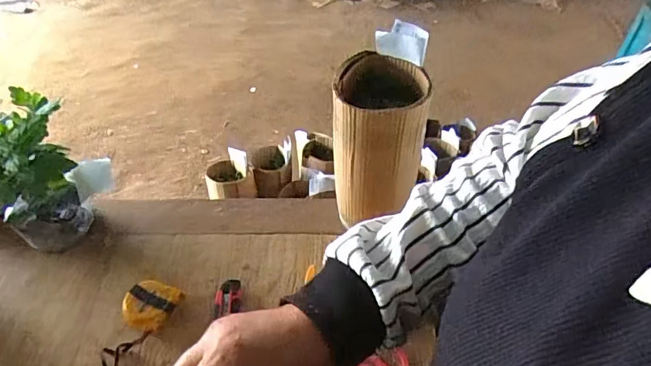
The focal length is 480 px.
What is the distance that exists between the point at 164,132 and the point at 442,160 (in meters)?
1.20

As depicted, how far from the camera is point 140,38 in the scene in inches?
92.48

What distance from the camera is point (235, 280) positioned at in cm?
80.3

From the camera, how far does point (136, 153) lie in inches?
75.10

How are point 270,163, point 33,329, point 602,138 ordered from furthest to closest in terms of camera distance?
point 270,163, point 33,329, point 602,138

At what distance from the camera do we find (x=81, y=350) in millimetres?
735

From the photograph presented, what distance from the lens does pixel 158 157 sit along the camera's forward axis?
1.90 metres

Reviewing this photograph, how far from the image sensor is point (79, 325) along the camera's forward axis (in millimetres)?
760

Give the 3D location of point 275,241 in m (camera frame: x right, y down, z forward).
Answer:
(-0.091, 0.106, 0.871)

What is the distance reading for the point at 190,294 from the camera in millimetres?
804

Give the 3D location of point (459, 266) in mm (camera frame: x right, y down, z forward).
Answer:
(94, 58, 342)

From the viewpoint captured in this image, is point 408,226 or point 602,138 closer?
point 602,138

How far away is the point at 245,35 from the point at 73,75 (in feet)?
2.73

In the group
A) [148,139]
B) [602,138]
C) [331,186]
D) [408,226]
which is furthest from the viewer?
[148,139]

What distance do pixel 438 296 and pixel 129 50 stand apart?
2339 millimetres

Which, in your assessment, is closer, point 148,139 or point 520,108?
point 148,139

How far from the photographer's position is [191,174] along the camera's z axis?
1.81 meters

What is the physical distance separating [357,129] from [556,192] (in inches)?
16.09

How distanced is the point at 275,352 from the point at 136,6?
269.7cm

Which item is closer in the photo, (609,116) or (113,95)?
(609,116)

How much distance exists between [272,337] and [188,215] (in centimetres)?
64.6

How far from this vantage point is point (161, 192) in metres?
1.73

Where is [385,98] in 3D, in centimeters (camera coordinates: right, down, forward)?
(8.4, -11.8, 67.1)
